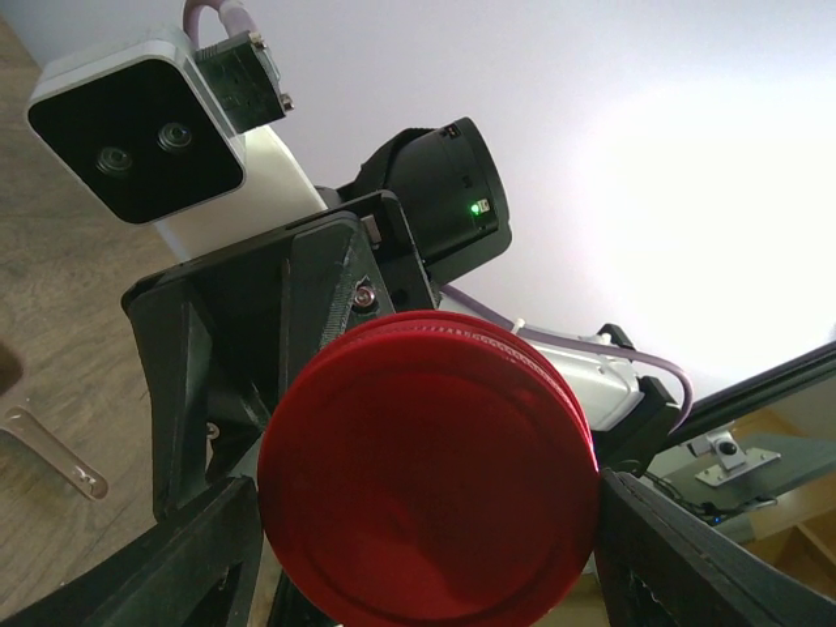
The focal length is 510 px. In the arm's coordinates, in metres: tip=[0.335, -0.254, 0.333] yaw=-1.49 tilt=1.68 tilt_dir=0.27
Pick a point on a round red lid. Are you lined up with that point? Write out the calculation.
Round red lid: pixel (427, 470)
Going straight down, the gripper lands at: (332, 551)
Gap right in the image ~ -0.008 m (measured parallel to the ground, though from here the point appears right of the landing spot)
Gap up in the image ~ -0.005 m (measured parallel to the ground, though from here the point appears above the landing spot)
Image right, in the arm's axes = (cos(yaw), sin(yaw)) = (cos(-1.49), sin(-1.49)) = (0.081, -0.997)
Image up, in the arm's axes = (-sin(yaw), cos(yaw)) = (0.997, 0.081)
Move = gap right * image right + gap up * image up = -0.008 * (0.081, -0.997) + (-0.005) * (0.997, 0.081) = (-0.006, 0.008) m
Target = tip + move = (0.335, -0.254) + (-0.006, 0.008) = (0.329, -0.246) m
Distance to move = sqrt((-0.006)**2 + 0.008**2) = 0.010 m
Lined up (within 0.02 m)? 0.010 < 0.02, so yes
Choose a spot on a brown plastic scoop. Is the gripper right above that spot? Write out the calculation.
Brown plastic scoop: pixel (18, 423)
Going straight down, the gripper lands at: (332, 551)
Gap right in the image ~ -0.059 m
Gap up in the image ~ 0.243 m
Image right, in the arm's axes = (cos(yaw), sin(yaw)) = (cos(-1.49), sin(-1.49)) = (0.081, -0.997)
Image up, in the arm's axes = (-sin(yaw), cos(yaw)) = (0.997, 0.081)
Move = gap right * image right + gap up * image up = -0.059 * (0.081, -0.997) + 0.243 * (0.997, 0.081) = (0.237, 0.079) m
Target = tip + move = (0.335, -0.254) + (0.237, 0.079) = (0.572, -0.175) m
Distance to move = sqrt(0.237**2 + 0.079**2) = 0.250 m
Lined up (within 0.02 m)? 0.250 >= 0.02, so no
